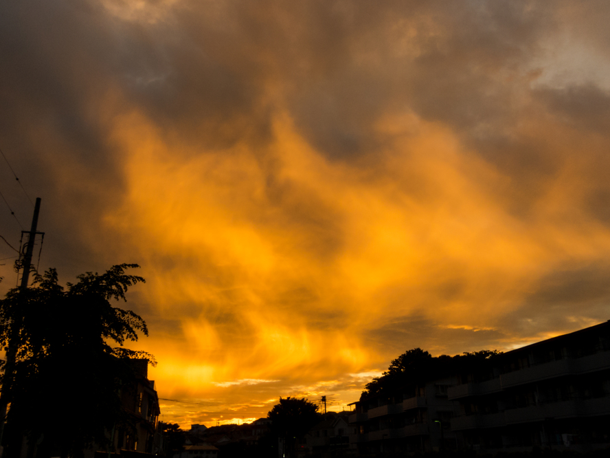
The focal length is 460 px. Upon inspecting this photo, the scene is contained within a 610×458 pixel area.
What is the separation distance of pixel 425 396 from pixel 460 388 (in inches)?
454

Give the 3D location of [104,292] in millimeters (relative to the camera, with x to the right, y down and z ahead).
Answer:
(-8120, 2573, 18837)

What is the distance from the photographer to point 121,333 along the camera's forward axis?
1898 centimetres

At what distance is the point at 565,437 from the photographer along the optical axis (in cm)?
3345

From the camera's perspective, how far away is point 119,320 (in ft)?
62.3

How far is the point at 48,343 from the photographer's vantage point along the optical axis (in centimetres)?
1771

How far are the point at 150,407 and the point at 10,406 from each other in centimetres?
6044

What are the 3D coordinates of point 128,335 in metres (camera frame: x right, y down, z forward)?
(-7.33, 4.44, 19.34)

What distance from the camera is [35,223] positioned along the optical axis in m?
24.8

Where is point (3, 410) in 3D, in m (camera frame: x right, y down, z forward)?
(-11.62, 6.99, 18.02)

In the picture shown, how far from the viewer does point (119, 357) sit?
60.7 feet

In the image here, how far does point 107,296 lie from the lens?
18.9m

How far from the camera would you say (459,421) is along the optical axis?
52.9m

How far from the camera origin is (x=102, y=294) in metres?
18.7
